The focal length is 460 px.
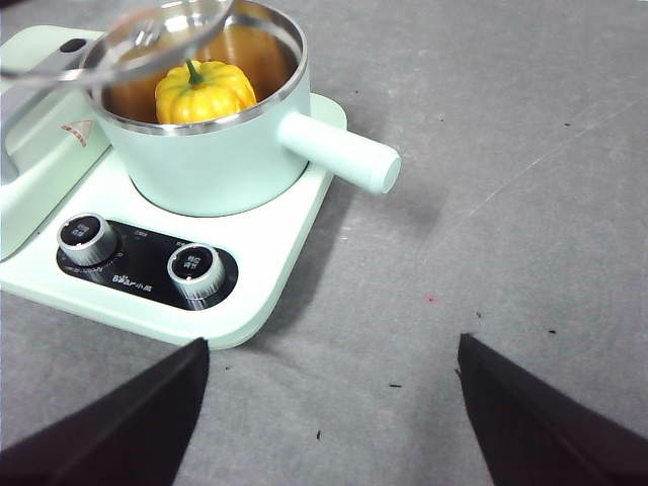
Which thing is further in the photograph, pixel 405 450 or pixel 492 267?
pixel 492 267

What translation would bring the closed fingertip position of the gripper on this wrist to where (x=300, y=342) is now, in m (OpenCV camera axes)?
(-0.025, 0.047, 0.219)

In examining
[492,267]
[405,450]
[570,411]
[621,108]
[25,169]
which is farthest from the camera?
[621,108]

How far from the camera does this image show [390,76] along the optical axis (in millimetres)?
539

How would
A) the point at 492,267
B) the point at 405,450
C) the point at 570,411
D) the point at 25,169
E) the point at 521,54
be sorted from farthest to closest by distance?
the point at 521,54 > the point at 492,267 > the point at 25,169 > the point at 405,450 > the point at 570,411

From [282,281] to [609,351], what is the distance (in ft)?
0.792

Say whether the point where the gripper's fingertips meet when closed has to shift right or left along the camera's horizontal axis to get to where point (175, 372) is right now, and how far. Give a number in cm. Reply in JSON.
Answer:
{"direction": "left", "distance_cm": 3.5}

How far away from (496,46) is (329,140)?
38.3 centimetres

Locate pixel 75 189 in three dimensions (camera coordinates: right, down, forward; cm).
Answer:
(-20.3, -4.1, 36.4)

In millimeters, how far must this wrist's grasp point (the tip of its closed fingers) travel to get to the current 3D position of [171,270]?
202

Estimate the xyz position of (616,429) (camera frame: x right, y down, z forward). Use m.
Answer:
(0.047, 0.031, 0.076)

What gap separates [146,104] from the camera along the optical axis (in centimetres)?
37.4

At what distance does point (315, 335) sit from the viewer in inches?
13.60

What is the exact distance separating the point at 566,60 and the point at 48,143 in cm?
55.1

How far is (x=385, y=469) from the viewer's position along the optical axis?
0.952 feet

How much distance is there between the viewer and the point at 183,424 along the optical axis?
10.6 cm

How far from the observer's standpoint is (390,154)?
28.6 cm

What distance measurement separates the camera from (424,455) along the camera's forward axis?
0.295m

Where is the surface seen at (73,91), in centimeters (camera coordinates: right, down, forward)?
(-20.9, -12.1, 37.0)

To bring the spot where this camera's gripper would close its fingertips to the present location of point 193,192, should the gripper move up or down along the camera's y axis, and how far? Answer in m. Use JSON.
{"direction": "up", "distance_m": 0.064}

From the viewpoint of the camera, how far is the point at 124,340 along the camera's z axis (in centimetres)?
34.7

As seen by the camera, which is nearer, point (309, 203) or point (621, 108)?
point (309, 203)

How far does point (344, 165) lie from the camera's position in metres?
0.293

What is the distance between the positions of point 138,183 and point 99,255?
6.3cm

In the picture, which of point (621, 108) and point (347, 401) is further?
point (621, 108)

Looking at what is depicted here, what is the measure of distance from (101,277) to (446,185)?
0.302m

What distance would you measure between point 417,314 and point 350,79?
0.311m
